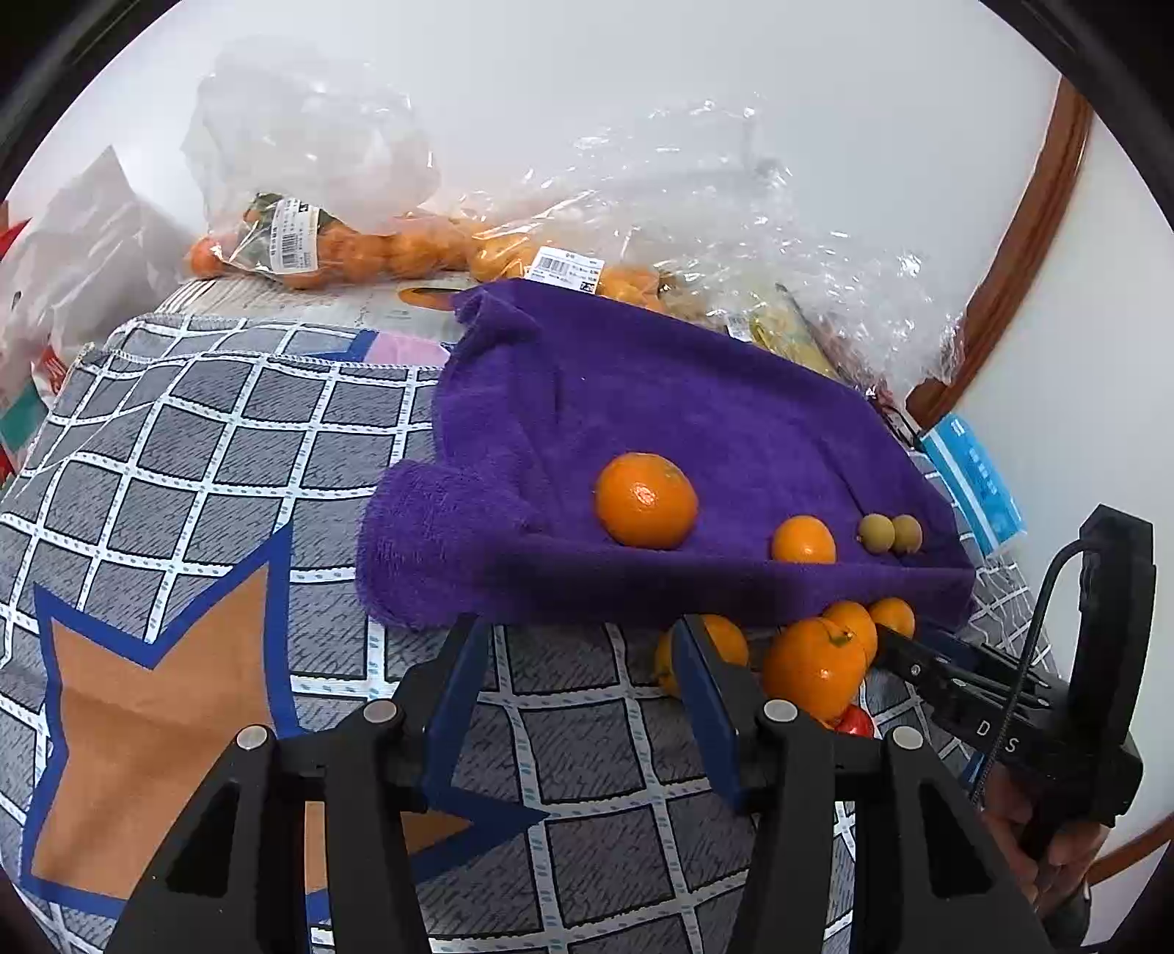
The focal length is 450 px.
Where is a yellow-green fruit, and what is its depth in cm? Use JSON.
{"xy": [874, 531], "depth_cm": 24.2}
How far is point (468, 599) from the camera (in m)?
0.131
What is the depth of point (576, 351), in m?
0.272
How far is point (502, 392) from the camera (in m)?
0.175
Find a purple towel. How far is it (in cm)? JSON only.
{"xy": [491, 511], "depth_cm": 12.9}
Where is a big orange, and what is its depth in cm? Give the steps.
Position in the image: (646, 501)
Endpoints: (595, 495), (697, 506)
Size in pixels = sqrt((697 - 595)^2 + (506 - 495)^2) = 103 px
Actual size: about 4.1 cm
Depth = focal length * actual size / size in pixels = 450 * 4.1 / 103 = 17.9 cm
